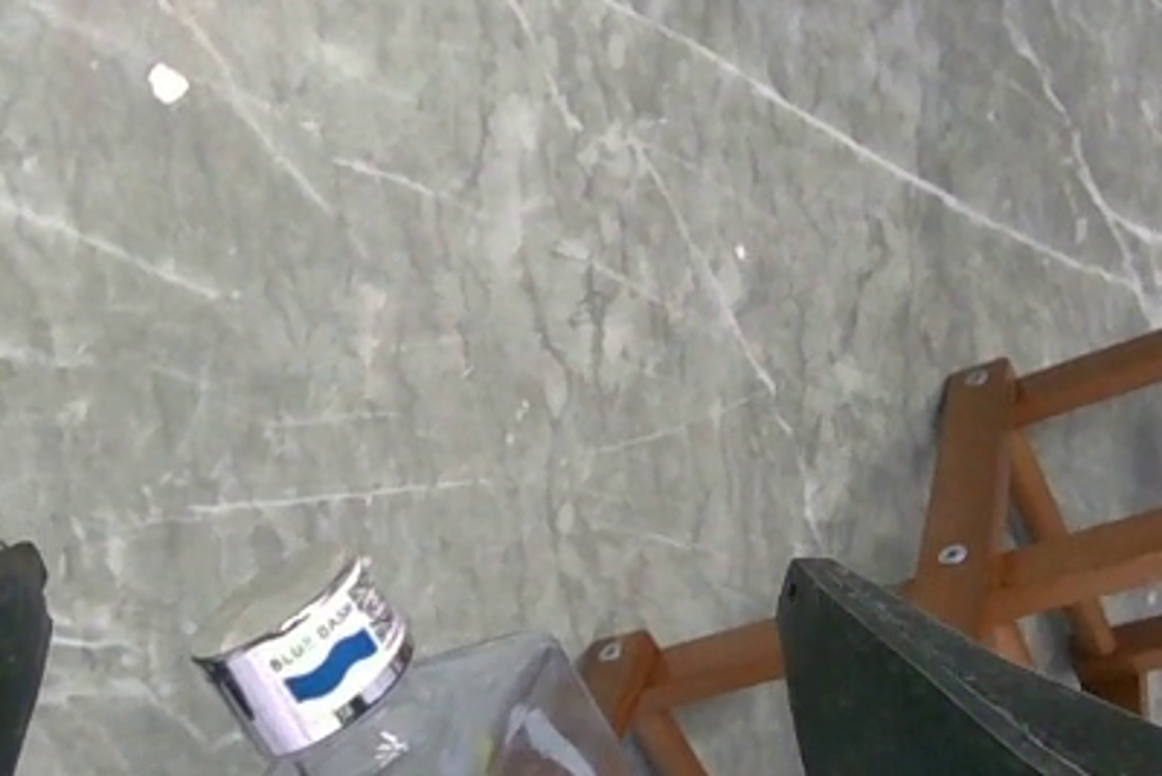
- Moving the silver cap at x=306, y=643 which way, right or left, would make it more off-centre in the picture? Format: JSON
- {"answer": "left"}
- If the hand sits mid-frame, which side of it, left or right, has more room to spare because of the silver cap at x=306, y=643? Format: JSON
- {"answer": "right"}
